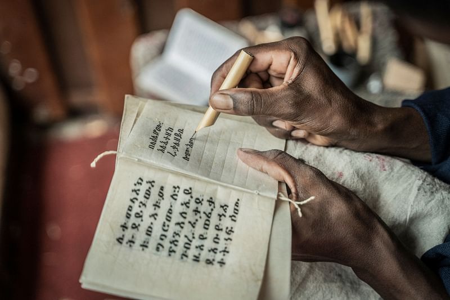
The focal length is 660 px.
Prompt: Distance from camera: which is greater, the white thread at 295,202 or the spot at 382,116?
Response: the spot at 382,116

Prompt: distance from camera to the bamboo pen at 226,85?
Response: 0.632 m

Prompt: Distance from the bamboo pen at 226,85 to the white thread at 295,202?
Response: 0.133 m

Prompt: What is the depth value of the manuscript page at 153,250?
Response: 0.555 m

